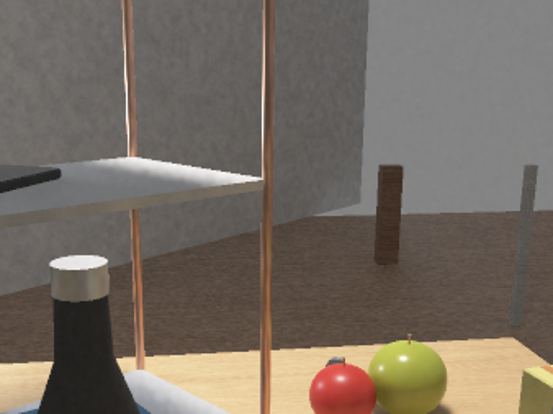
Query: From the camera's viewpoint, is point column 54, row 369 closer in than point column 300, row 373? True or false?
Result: true
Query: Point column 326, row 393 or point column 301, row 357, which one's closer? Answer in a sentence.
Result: That would be point column 326, row 393.
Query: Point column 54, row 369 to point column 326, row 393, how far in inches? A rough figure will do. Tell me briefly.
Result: Around 13in.
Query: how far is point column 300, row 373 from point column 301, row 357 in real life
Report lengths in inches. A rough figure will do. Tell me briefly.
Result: Roughly 2in.
